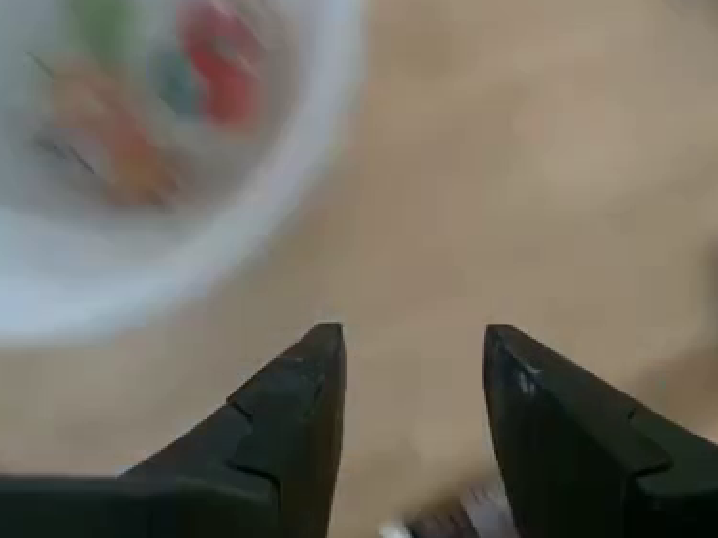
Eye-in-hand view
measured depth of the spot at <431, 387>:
26.9 cm
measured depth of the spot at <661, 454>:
6.3 cm
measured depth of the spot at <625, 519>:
6.2 cm
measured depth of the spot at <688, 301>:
26.8 cm
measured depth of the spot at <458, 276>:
26.2 cm
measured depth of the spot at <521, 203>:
25.7 cm
